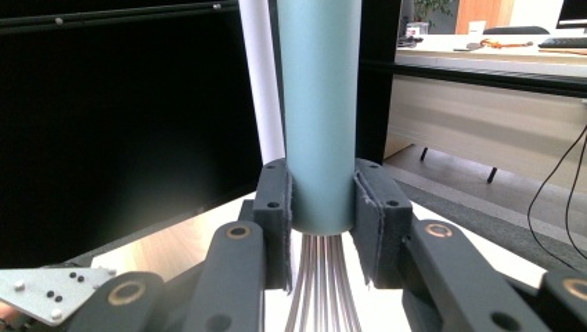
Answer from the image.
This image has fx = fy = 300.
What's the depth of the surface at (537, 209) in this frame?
Approximately 1.424 m
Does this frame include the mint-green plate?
No
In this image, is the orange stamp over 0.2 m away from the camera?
No orange stamp in this image
